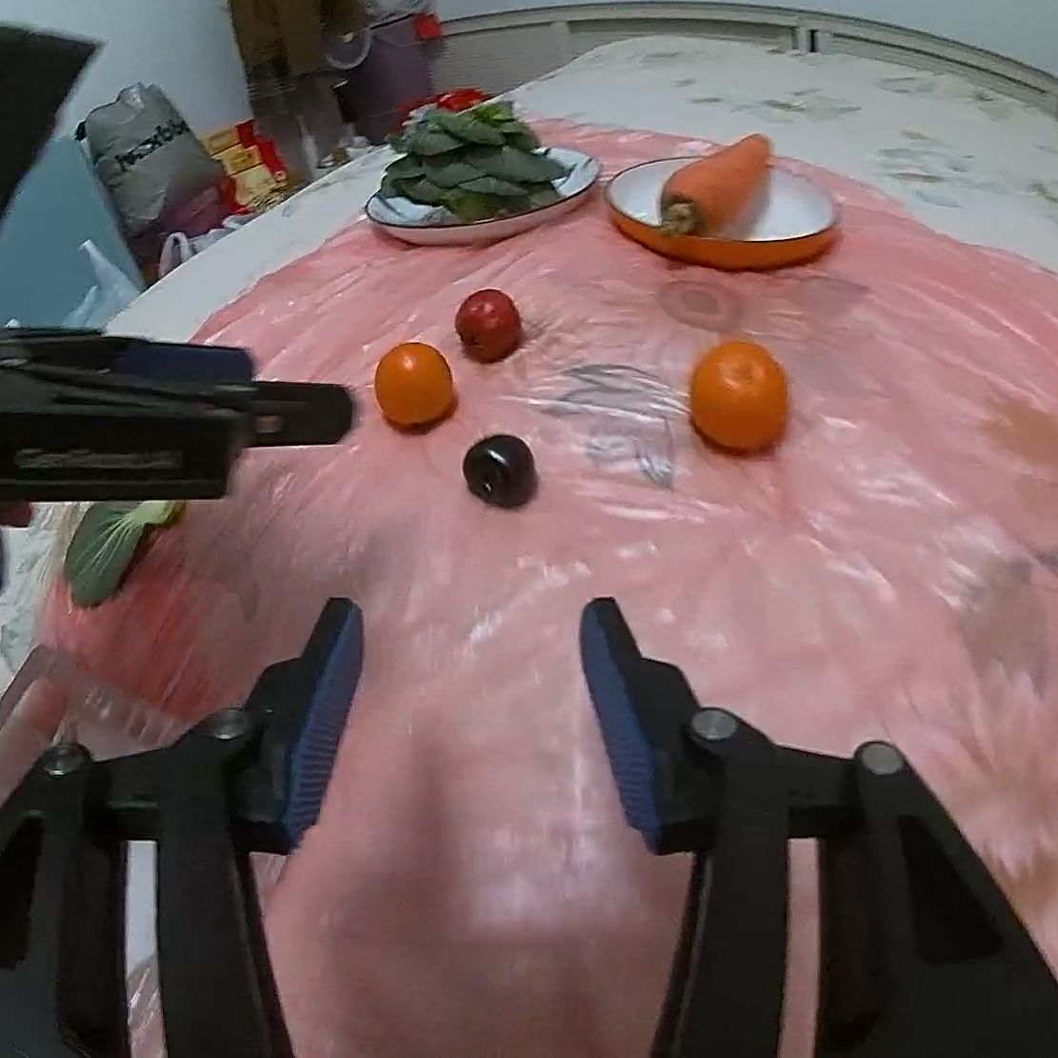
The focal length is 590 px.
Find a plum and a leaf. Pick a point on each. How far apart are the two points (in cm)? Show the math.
Plum: at (500, 470), depth ~ 22.2 cm
Leaf: at (108, 549), depth ~ 24.4 cm
Difference across the image ~ 19.1 cm
Depth difference = 24.4 - 22.2 = 2.2 cm
Straight-line distance = sqrt(difference across the image**2 + depth difference**2) = sqrt(19.1**2 + 2.2**2) = 19.2 cm
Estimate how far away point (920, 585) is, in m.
0.158
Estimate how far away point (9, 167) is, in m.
0.079
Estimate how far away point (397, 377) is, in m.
0.263
